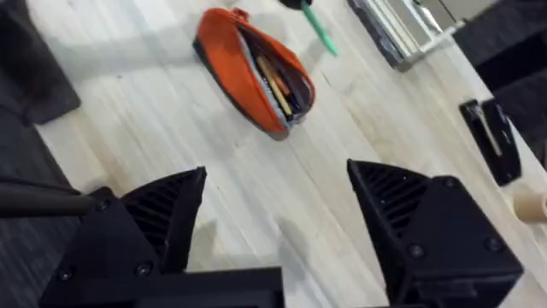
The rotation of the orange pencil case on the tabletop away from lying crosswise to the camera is 44°.
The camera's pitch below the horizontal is 72°.
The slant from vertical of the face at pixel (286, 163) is 90°.
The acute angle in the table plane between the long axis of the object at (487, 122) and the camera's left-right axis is 72°.
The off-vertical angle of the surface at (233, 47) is 35°.
